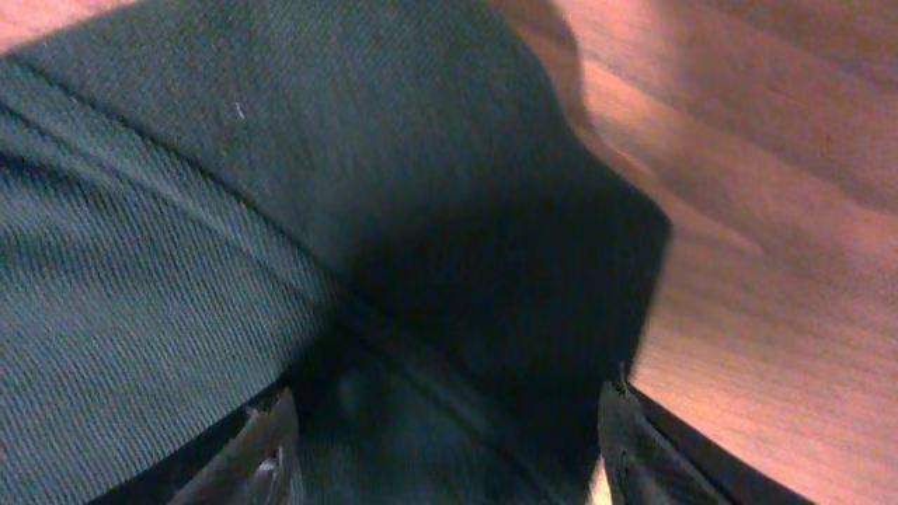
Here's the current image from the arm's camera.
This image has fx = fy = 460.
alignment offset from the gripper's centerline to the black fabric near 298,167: 4 centimetres left, 4 centimetres up
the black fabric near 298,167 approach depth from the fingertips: 5 centimetres
